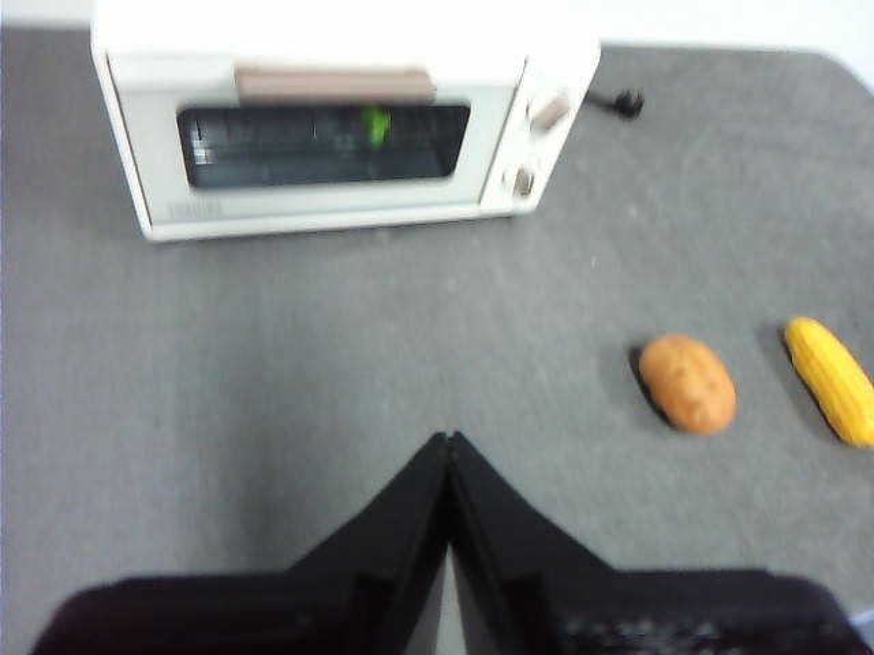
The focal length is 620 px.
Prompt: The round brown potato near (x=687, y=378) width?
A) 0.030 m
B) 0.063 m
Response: B) 0.063 m

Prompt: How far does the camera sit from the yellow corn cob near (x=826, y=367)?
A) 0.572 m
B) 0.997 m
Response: A) 0.572 m

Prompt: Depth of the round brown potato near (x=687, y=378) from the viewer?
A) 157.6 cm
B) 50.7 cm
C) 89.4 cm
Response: B) 50.7 cm

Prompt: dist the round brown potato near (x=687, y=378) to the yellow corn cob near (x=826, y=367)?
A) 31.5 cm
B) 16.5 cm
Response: B) 16.5 cm

